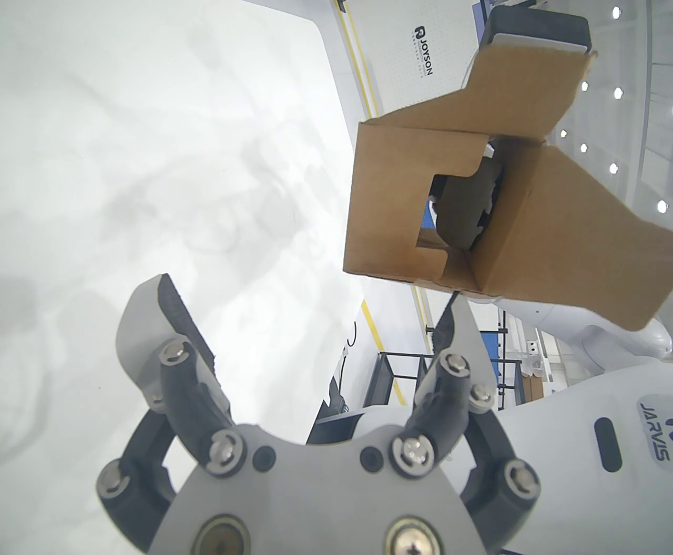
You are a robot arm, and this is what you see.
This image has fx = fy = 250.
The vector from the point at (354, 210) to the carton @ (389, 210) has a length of 0.7 inches.
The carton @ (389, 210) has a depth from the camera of 5.2 inches.
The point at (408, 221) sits 5.3 inches from the camera.
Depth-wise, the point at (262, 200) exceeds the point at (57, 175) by 7.2 inches.
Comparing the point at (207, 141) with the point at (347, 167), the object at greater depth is the point at (347, 167).
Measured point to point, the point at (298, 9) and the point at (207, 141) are 84.1 inches apart.
